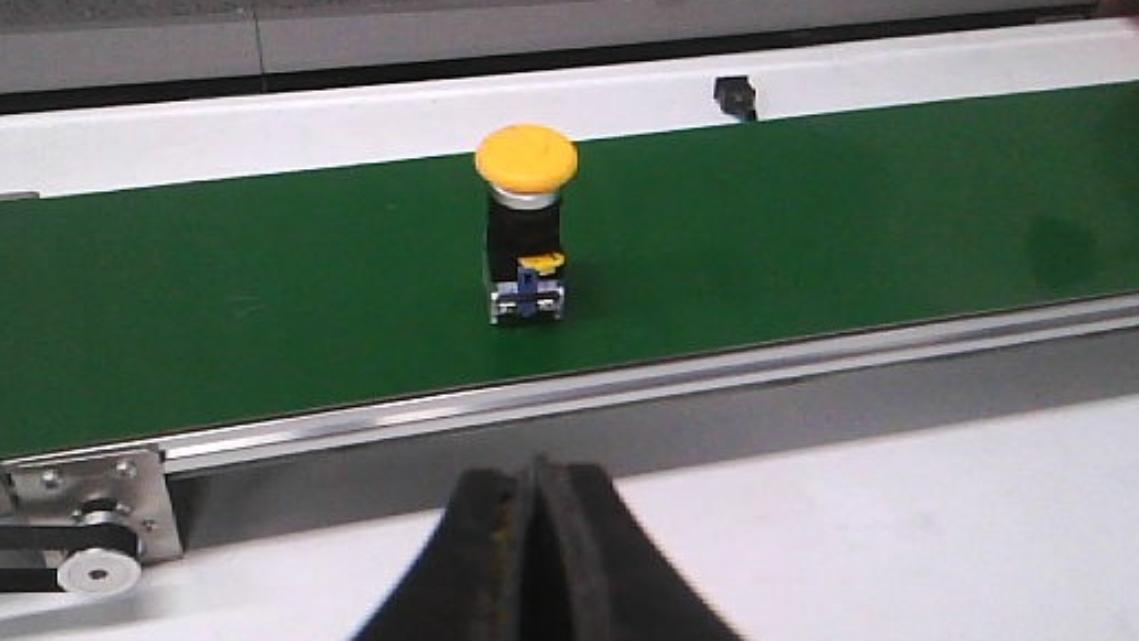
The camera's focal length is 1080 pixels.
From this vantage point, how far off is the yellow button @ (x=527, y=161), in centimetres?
38.9
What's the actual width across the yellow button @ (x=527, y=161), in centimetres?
3.6
